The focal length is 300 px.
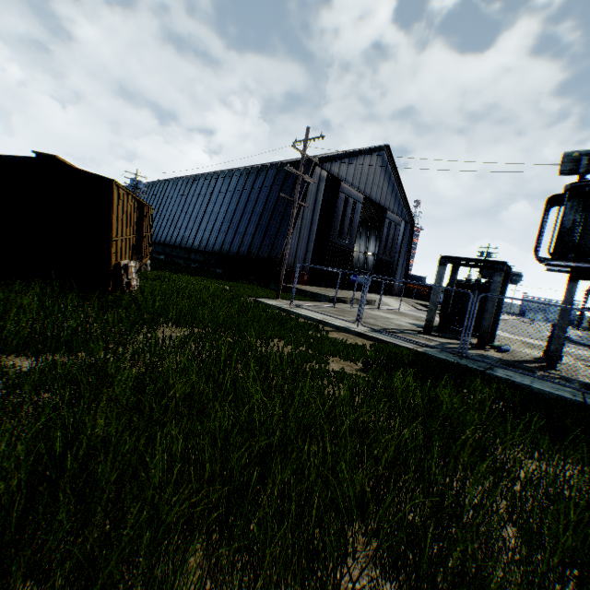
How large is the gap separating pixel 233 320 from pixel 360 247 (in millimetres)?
43018

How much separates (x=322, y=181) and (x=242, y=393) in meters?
25.7

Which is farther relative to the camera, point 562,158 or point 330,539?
point 562,158

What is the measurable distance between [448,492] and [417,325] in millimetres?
14518

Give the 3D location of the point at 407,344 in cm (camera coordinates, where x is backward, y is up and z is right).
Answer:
(-1023, -171, 388)

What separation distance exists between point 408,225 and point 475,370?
3720 cm

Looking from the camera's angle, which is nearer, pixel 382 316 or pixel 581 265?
pixel 581 265

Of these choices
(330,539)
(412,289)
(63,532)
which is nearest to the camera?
(63,532)

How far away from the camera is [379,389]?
487cm

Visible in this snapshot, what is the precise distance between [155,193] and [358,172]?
31.8m

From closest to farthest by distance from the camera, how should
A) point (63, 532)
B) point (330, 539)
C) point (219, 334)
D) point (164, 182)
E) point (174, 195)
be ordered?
point (63, 532) → point (330, 539) → point (219, 334) → point (174, 195) → point (164, 182)

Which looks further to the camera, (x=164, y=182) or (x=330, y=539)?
(x=164, y=182)

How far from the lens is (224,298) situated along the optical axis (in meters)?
11.8

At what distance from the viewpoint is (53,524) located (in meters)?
1.74

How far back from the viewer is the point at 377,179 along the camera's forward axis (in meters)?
33.4

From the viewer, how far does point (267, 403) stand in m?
3.55

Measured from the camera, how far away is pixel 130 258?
1193cm

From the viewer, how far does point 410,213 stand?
40.9 metres

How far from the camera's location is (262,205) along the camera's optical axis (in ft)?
91.0

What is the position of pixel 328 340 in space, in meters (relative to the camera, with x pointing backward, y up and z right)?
(-8.66, -1.34, 0.99)

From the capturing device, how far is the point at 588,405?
6918 millimetres

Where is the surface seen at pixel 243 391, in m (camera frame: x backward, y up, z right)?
(-3.84, -1.25, -0.67)

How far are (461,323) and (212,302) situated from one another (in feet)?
45.1
